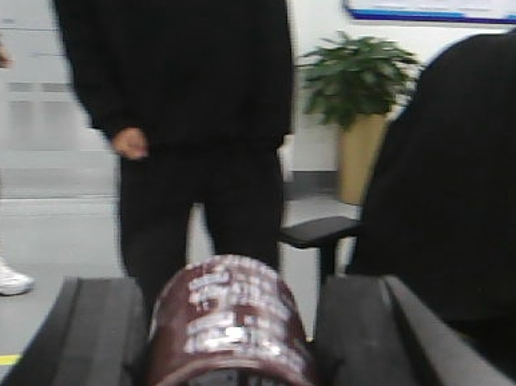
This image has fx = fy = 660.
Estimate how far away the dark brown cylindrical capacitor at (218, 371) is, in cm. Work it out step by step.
True size ≈ 2.4 cm
Opposite edges: (147, 371), (314, 371)
Size in pixels = 314 − 147 = 167 px
Distance = focal length × true size / size in pixels = 660 × 2.4 / 167 = 9.5 cm
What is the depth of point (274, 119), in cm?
137.9
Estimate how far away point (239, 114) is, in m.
1.378
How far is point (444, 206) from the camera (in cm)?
112.5
